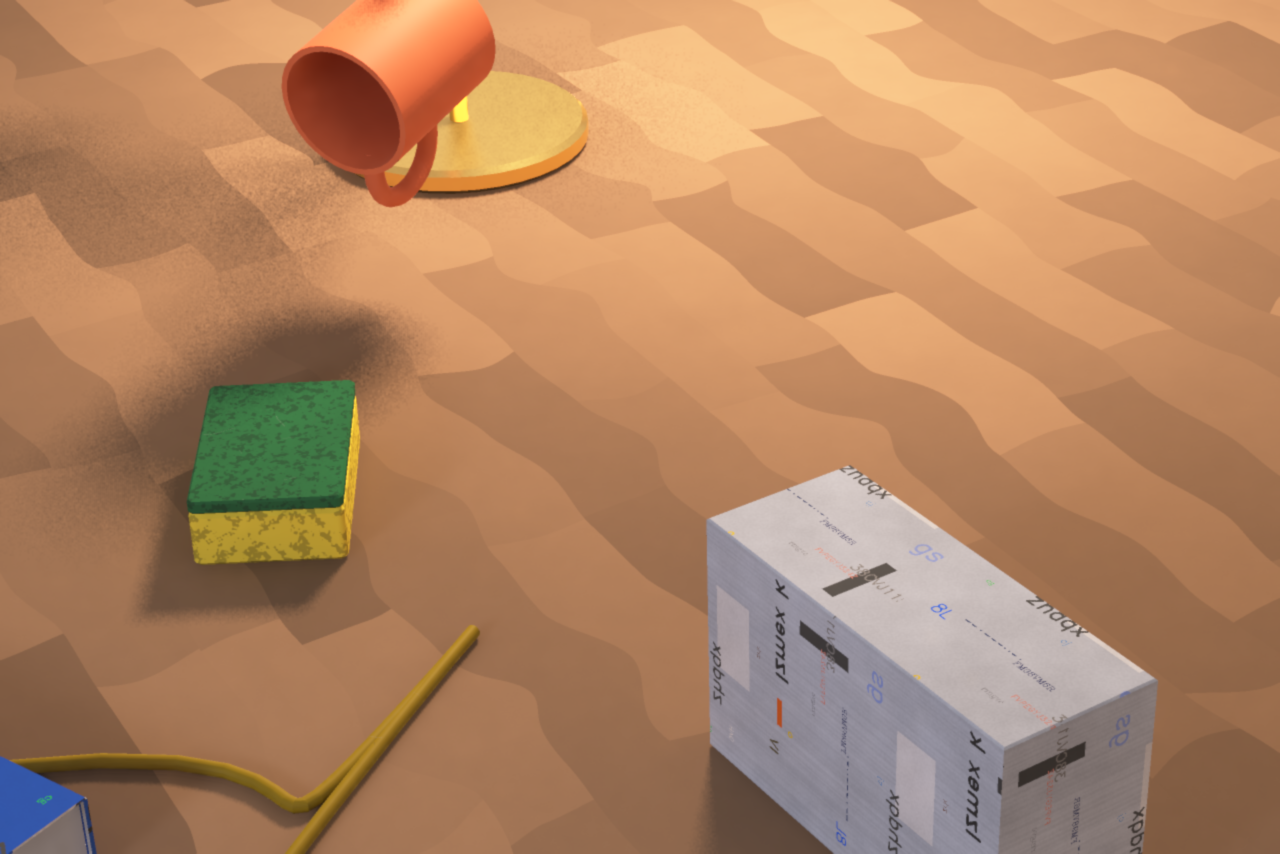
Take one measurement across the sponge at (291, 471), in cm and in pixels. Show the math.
True size ≈ 7.0 cm
Edge pixels: (192, 476), (356, 468)
Size in pixels = √((356 − 192)² + (476 − 468)²) = 164 px
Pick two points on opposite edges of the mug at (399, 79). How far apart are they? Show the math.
True size ≈ 6.9 cm
Edge pixels: (331, 22), (444, 116)
Size in pixels = √((444 − 331)² + (116 − 22)²) = 147 px
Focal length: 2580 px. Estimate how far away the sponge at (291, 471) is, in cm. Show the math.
Depth = focal length × true size / size in pixels = 2580 × 7.0 / 164 = 110.1 cm
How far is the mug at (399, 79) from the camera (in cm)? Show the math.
Depth = focal length × true size / size in pixels = 2580 × 6.9 / 147 = 121.1 cm
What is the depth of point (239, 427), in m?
1.13
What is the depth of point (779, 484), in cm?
113.6
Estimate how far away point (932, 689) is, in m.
0.83
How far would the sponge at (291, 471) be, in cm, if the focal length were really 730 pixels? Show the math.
Depth = focal length × true size / size in pixels = 730 × 7.0 / 164 = 31.2 cm
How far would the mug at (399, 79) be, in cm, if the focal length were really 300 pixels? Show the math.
Depth = focal length × true size / size in pixels = 300 × 6.9 / 147 = 14.1 cm
